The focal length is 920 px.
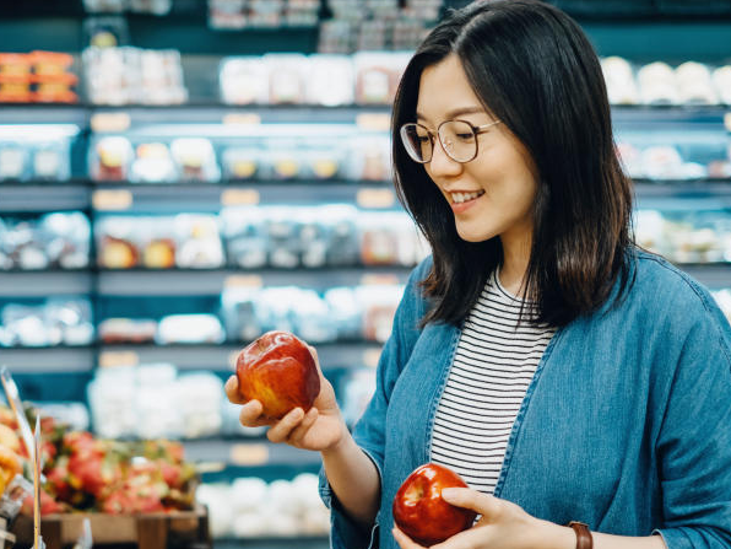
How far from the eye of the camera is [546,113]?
1.20 meters

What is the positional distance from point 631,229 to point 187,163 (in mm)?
2962

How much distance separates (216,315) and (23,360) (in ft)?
2.87

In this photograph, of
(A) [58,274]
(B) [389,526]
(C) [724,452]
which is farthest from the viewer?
(A) [58,274]

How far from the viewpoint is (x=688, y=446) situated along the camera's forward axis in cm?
113

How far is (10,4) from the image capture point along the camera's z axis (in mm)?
4082

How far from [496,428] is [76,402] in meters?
3.24

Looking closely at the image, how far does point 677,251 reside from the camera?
4.20 meters

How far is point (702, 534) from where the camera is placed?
1134 mm

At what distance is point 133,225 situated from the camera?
4.08 m

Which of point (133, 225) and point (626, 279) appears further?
point (133, 225)

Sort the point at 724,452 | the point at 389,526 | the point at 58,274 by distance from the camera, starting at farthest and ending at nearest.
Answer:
the point at 58,274 > the point at 389,526 > the point at 724,452

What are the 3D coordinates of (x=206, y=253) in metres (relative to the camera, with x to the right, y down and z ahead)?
(-0.70, -0.09, 4.02)

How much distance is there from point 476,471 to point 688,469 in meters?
0.26

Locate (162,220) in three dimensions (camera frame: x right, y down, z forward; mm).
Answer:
(-918, -244, 4120)

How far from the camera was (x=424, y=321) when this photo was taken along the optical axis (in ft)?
4.62

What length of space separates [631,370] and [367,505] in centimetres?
46

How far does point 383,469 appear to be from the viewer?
4.50 ft

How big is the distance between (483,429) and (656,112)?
3.20 metres

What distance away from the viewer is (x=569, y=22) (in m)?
1.23

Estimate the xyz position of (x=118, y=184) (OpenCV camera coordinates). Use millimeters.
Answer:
(-1036, -376, 3810)

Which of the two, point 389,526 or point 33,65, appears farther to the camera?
point 33,65

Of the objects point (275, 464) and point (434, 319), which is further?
point (275, 464)
